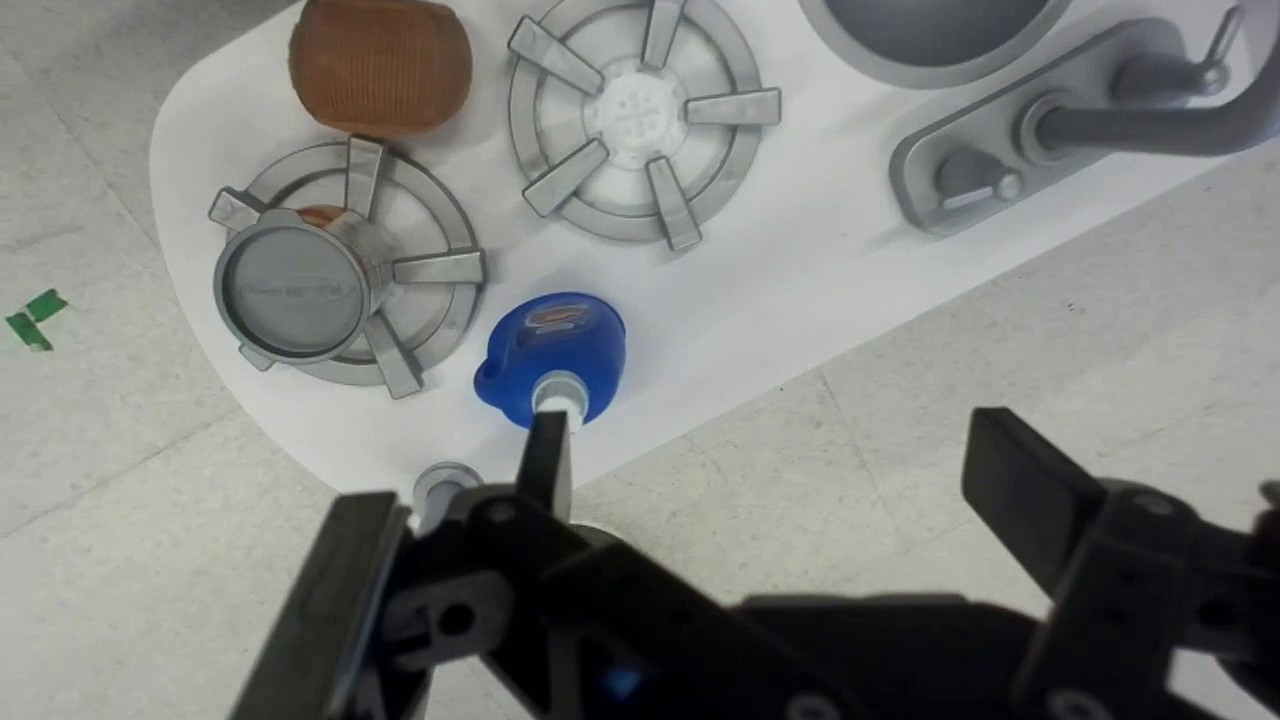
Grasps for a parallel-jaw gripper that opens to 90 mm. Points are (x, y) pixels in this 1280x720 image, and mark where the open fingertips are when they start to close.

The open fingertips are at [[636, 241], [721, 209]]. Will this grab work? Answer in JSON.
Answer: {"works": true}

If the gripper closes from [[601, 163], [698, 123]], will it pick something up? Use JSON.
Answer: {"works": false, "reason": "misses"}

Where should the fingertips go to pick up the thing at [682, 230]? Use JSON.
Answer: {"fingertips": [[636, 211], [705, 188]]}

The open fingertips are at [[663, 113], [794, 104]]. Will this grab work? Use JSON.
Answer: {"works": true}

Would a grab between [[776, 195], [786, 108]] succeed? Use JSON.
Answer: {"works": false, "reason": "finger_hits_object"}

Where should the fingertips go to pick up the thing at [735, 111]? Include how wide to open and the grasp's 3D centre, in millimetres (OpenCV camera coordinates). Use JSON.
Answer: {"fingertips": [[729, 69], [729, 145]], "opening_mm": 37, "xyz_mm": [46, -130, 376]}

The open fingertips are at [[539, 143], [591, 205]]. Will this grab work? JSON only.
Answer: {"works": true}

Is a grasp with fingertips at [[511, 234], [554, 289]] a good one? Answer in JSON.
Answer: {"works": false, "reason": "misses"}

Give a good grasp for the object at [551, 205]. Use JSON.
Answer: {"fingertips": [[544, 143], [591, 203]]}

